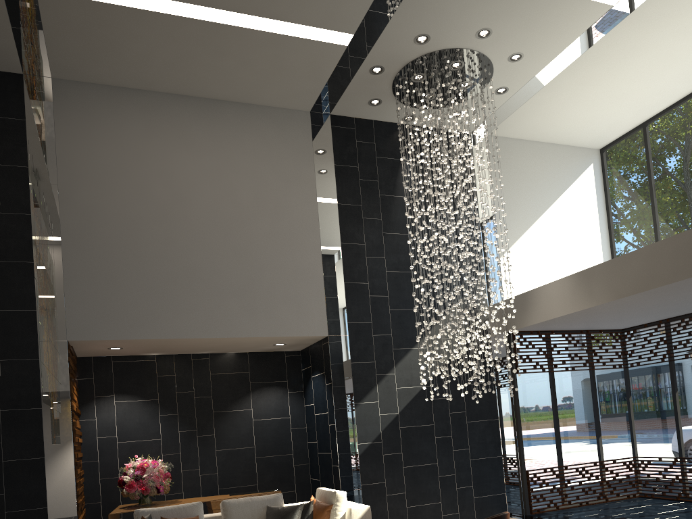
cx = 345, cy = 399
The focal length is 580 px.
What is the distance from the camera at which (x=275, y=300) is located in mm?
7674

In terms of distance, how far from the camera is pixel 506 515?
11.9 feet

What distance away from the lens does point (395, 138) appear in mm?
8536

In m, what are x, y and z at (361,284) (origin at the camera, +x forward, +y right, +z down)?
(8.14, 0.21, -1.61)

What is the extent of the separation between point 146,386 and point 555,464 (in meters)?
6.27

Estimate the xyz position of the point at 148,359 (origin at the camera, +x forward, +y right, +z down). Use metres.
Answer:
(8.27, -2.80, -0.57)

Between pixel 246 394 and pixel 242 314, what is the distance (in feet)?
5.31

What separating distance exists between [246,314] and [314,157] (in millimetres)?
2462

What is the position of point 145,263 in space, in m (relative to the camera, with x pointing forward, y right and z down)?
(7.11, -2.44, -1.66)

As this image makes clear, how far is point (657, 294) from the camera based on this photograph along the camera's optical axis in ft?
22.5

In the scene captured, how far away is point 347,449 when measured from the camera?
7.88m

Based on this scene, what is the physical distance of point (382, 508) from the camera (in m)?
8.00

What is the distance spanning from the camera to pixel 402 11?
626 centimetres

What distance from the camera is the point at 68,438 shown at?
21.8 ft

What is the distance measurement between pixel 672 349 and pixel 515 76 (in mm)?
4583

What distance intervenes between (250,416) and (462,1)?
5.81m

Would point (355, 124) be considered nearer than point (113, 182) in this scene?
No

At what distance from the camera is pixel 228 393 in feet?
28.4

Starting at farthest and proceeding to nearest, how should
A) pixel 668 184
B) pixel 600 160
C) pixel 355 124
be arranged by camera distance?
pixel 600 160
pixel 668 184
pixel 355 124

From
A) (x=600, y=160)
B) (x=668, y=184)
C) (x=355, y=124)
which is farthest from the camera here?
(x=600, y=160)

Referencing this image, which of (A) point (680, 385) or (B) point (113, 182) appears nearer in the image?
(B) point (113, 182)

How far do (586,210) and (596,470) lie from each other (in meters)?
4.34

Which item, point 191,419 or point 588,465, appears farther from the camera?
point 588,465
